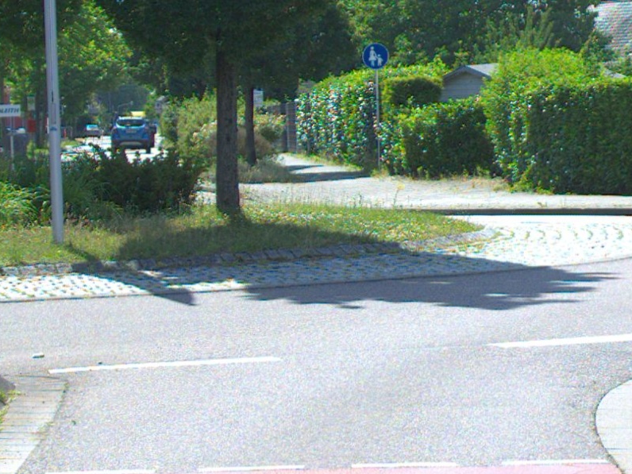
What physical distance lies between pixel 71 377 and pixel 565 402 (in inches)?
138

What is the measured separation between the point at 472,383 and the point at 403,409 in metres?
1.42

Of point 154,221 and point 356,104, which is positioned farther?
point 356,104

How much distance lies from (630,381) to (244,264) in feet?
30.1

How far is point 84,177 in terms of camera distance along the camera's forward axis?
26922mm

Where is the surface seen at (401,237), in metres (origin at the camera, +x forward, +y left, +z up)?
(27.63, -0.87, -0.01)

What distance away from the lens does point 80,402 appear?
16.0 m

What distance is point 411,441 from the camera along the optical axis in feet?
45.1

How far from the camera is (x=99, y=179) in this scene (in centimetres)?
2946

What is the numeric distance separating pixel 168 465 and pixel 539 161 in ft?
129

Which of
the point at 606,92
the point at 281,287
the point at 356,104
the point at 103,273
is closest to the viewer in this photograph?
the point at 281,287

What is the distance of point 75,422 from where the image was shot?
15.0 meters

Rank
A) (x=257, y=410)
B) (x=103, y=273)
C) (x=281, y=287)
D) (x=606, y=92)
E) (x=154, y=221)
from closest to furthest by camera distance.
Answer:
(x=257, y=410) → (x=281, y=287) → (x=103, y=273) → (x=154, y=221) → (x=606, y=92)

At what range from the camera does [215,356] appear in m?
18.1

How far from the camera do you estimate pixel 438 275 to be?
2430 cm

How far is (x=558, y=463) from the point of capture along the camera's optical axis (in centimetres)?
1273

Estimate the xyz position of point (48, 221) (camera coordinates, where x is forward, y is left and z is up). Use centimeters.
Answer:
(2800, 275, 16)

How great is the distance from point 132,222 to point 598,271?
19.4 ft

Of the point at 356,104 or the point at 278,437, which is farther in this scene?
the point at 356,104

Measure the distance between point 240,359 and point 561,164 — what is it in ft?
106

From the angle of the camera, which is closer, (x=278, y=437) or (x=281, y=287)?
(x=278, y=437)

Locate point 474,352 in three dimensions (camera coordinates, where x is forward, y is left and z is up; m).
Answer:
(18.22, -1.06, -0.77)

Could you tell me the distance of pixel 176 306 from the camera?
21.8 m
